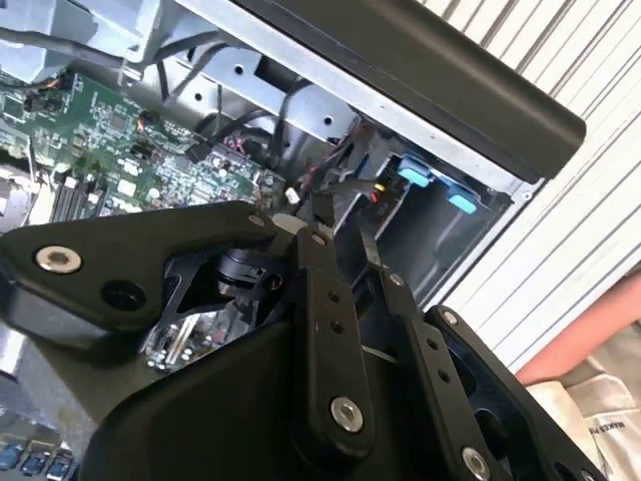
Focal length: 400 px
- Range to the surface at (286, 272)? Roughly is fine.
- The depth is 11 centimetres.
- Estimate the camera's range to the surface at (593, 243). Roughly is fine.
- The depth is 41 centimetres.
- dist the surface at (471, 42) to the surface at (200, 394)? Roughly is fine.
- Looks like 18 centimetres.
